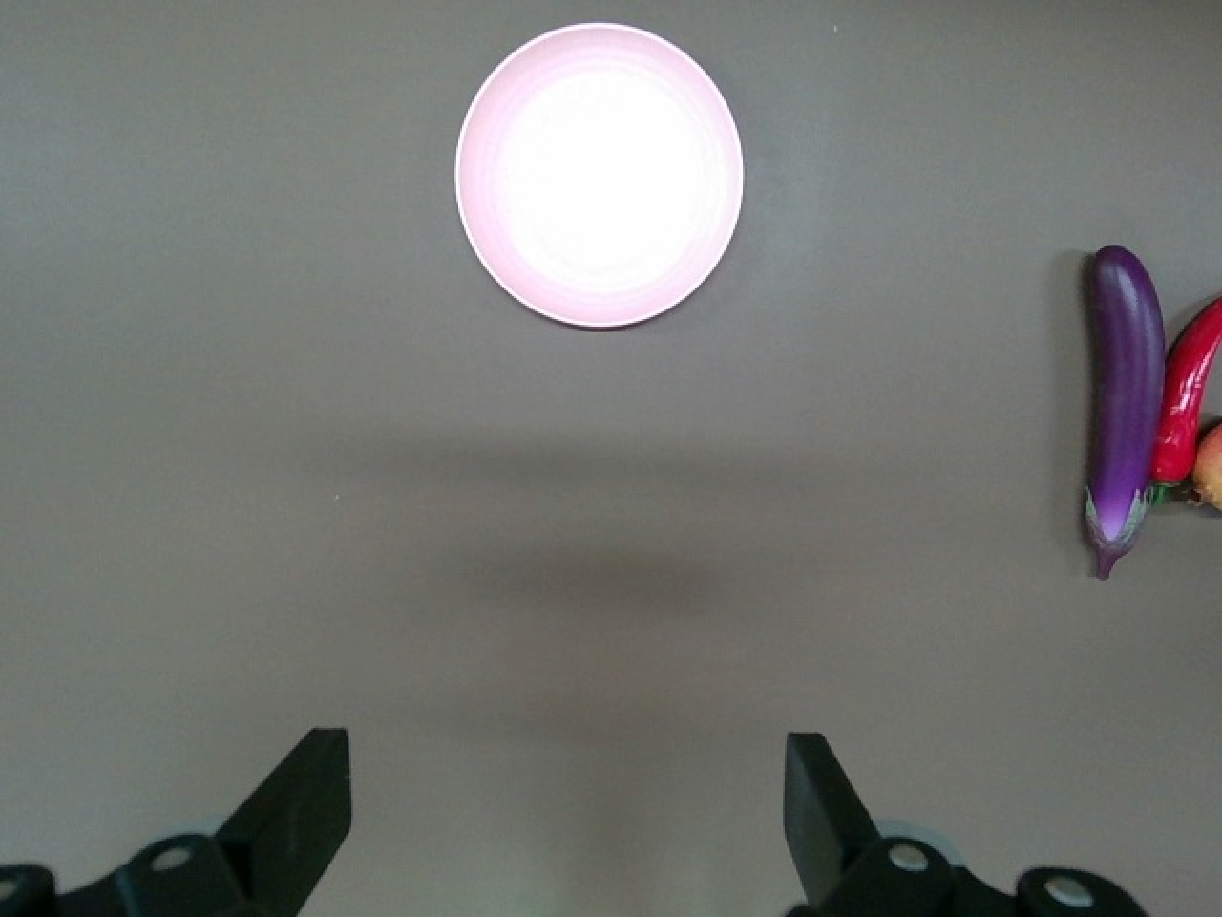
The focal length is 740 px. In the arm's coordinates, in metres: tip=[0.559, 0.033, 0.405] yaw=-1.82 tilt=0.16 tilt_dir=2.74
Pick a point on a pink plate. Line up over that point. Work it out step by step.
Pink plate: at (600, 153)
Going straight down, the gripper lands at: (615, 419)
Offset right in the image: about -0.007 m
Offset up in the image: about 0.188 m
Image right, in the arm's axes = (cos(yaw), sin(yaw)) = (cos(-1.82), sin(-1.82)) = (-0.247, -0.969)
Image up, in the arm's axes = (-sin(yaw), cos(yaw)) = (0.969, -0.247)
Move = offset right * image right + offset up * image up = -0.007 * (-0.247, -0.969) + 0.188 * (0.969, -0.247) = (0.184, -0.040) m
Goal = tip + move = (0.559, 0.033) + (0.184, -0.040) = (0.743, -0.007) m
Distance to move = sqrt(0.184^2 + (-0.040)^2) = 0.188 m
Lined up already (within 0.02 m)? 0.188 >= 0.02, so no
